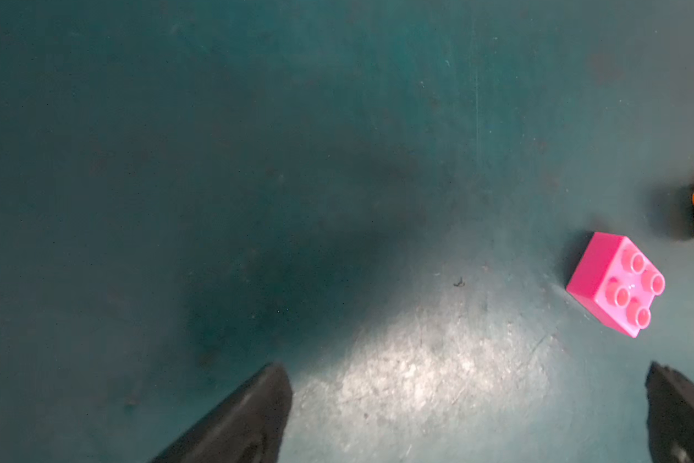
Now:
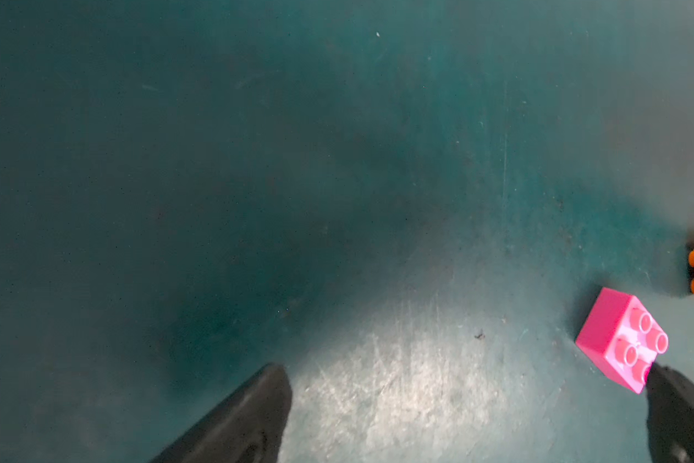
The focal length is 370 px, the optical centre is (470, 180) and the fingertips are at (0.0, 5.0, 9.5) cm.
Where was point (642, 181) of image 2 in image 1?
[634, 120]
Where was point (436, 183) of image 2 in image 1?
[400, 127]
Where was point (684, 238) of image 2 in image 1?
[687, 178]
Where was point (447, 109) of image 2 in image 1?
[407, 48]
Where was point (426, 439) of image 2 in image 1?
[407, 388]
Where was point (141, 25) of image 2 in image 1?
out of view
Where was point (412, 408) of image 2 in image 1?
[390, 357]
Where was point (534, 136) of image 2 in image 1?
[508, 74]
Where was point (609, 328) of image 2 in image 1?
[601, 272]
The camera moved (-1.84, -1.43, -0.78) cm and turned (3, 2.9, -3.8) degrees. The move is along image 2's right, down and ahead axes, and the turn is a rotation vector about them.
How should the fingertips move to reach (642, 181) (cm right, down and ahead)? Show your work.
Same point in image 1: (634, 120)
Lens distortion: small, but non-square pixels can throw off triangulation
Depth ≈ 20.5 cm
Right of the camera = (x − centre x) × depth / focal length = (642 − 470) × 20.5 / 370 = 9.5 cm
Down from the camera = (y − centre y) × depth / focal length = (181 − 180) × 20.5 / 370 = 0.1 cm
From the fingertips = (right, down, depth) − fingertips = (9.5, 0.1, 20.5) − (0.0, 5.0, 9.5) = (9.5, -4.9, 11.0) cm
Would the fingertips close on that exact spot? no
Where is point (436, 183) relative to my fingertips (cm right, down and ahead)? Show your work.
Same point in image 1: (400, 127)
Lens distortion: small
Without the rotation = (400, 127) rotated by (-3, -2.9, 3.8) degrees = (384, 141)
Shift in x = 384 − 436 = -52 px
Pixels from centre = 384 − 470 = -86 px
Depth = (focal length × move right − pixels from centre × move ahead) / shift = (370 × (-1.84) − (-86) × (-0.78)) / (-52) = (-680.8 − 67.08) / (-52) = -747.88 / (-52) = 14.4 cm
Right of the camera = (x − centre x) × depth / focal length = (436 − 470) × 14.4 / 370 = -1.3 cm
Down from the camera = (y − centre y) × depth / focal length = (183 − 180) × 14.4 / 370 = 0.1 cm
From the fingertips = (right, down, depth) − fingertips = (-1.3, 0.1, 14.4) − (0.0, 5.0, 9.5) = (-1.3, -4.9, 4.9) cm
Would the fingertips close on that exact spot? no
